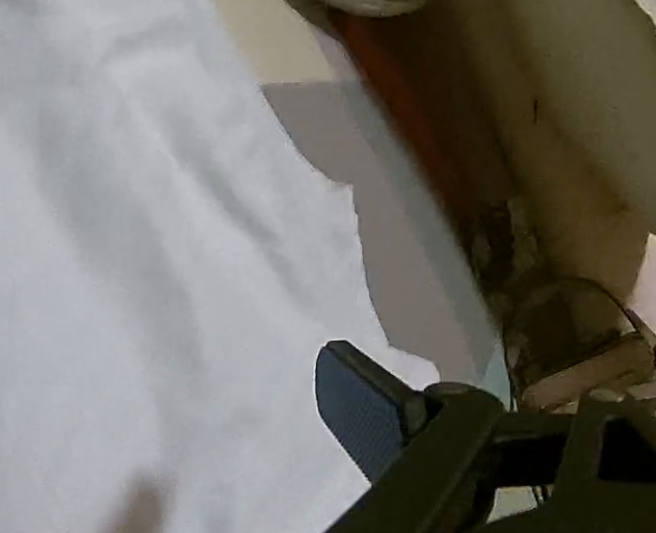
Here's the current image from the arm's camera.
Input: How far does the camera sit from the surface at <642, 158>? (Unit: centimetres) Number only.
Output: 56.0
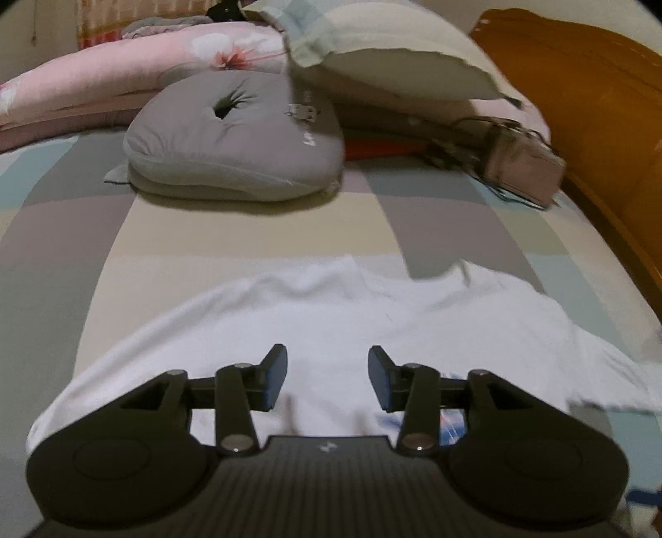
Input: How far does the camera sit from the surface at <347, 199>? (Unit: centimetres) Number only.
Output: 42.4
